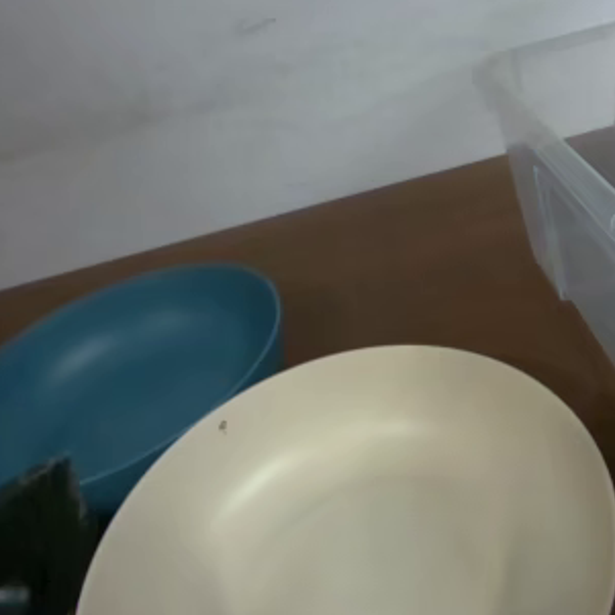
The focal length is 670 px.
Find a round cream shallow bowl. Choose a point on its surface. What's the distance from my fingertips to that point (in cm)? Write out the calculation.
Where the fingertips would meet: at (402, 491), depth ≈ 9.5 cm
Round cream shallow bowl: at (387, 493), depth ≈ 31.5 cm
Ahead = object depth - fingertip depth = 31.5 - 9.5 = 22.0 cm
Right of the fingertips ≈ -0.9 cm
Down from the fingertips ≈ 7.9 cm
Distance = √(ahead² + right² + down²) = √(22.0² + (-0.9)² + 7.9²) = 23.4 cm
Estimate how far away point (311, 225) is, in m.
0.595
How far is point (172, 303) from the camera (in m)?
0.473
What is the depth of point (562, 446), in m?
0.269
